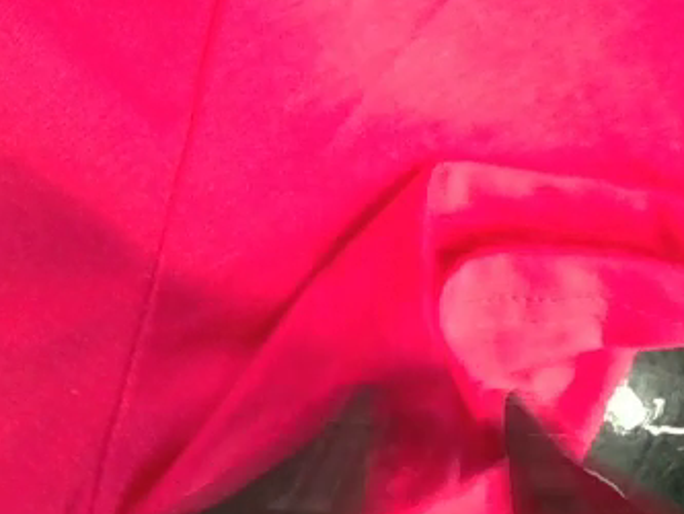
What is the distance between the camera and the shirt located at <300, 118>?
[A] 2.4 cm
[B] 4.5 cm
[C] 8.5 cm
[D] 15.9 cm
D
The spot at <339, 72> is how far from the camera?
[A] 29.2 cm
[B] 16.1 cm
B
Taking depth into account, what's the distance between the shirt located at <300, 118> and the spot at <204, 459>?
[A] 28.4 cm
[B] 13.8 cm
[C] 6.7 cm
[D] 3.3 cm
C
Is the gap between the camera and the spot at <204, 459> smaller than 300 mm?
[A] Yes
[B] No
A
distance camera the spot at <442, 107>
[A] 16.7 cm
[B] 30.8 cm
A
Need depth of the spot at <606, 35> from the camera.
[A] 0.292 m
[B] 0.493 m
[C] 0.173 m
C
